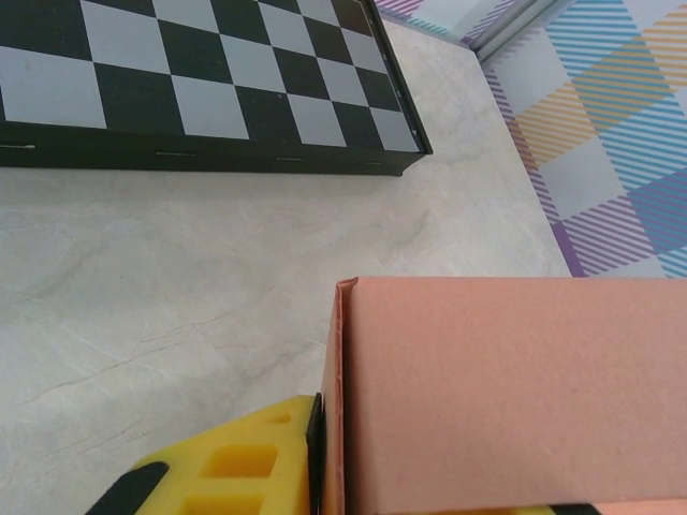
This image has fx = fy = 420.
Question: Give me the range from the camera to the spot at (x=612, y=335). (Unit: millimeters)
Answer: approx. 66 millimeters

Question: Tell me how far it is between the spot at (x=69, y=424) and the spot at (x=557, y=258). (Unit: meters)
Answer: approx. 0.532 meters

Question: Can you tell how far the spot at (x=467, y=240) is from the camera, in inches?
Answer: approx. 16.9 inches

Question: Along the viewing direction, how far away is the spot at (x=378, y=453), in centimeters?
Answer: approx. 5.4 centimeters

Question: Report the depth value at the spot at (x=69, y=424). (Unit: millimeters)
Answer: approx. 191 millimeters

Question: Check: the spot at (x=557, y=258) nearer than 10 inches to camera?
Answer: no

